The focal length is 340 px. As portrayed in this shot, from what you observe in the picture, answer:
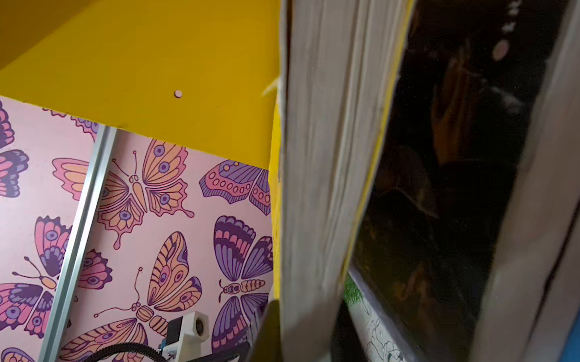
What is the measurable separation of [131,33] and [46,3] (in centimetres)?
5.5

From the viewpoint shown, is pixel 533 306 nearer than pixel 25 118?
Yes

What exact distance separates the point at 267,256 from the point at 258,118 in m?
0.554

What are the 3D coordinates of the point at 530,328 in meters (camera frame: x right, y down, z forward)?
(0.066, 0.037, 0.096)

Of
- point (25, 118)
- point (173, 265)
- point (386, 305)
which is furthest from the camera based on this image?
point (173, 265)

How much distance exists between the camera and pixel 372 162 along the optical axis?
0.064 meters

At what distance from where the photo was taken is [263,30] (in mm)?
260

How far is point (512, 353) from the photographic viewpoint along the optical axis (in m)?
0.097

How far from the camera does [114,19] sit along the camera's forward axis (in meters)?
0.235

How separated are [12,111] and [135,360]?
1.754 feet

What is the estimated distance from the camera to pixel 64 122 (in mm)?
616

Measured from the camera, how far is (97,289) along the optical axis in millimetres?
729

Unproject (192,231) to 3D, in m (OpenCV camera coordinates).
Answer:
(-0.200, 0.092, 0.733)

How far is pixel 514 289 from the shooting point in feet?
0.297

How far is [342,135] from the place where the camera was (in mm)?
61

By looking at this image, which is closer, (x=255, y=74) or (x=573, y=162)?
(x=573, y=162)

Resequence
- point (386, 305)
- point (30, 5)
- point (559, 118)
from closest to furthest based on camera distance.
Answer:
point (559, 118)
point (386, 305)
point (30, 5)

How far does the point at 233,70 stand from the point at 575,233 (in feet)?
0.762

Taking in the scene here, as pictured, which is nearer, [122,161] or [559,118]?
[559,118]

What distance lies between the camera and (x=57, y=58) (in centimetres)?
23.4

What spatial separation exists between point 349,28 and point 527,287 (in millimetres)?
82

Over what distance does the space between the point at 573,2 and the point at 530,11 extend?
0.035ft

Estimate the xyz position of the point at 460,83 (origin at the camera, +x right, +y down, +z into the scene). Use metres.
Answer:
(0.055, -0.030, 0.103)
